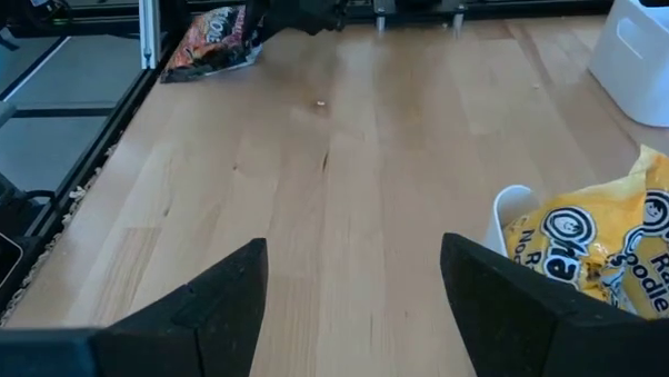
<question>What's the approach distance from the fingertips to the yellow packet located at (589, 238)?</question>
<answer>5.2 cm</answer>
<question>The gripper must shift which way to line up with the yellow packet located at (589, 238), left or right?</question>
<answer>Right</answer>
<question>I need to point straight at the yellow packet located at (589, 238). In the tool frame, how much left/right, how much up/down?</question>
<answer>11.5 cm right, 2.0 cm down</answer>
